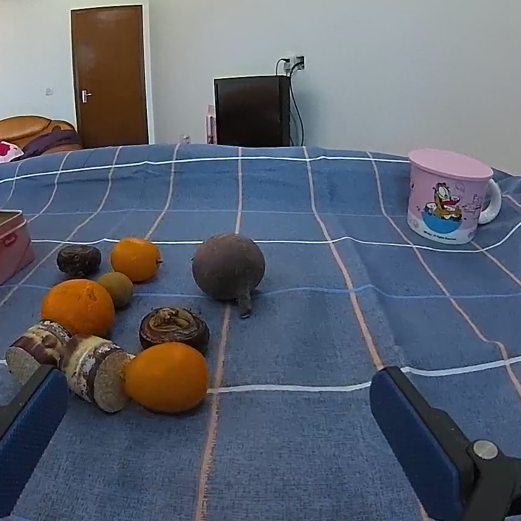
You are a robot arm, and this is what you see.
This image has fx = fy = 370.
- Need the closer of the dark wrinkled fruit at (79, 259) and the orange at (165, 378) to the camera. Tell me briefly.
- The orange is closer.
- How broad is the orange at (165, 378)? Tell me briefly.
- I'd put it at 1.5 inches.
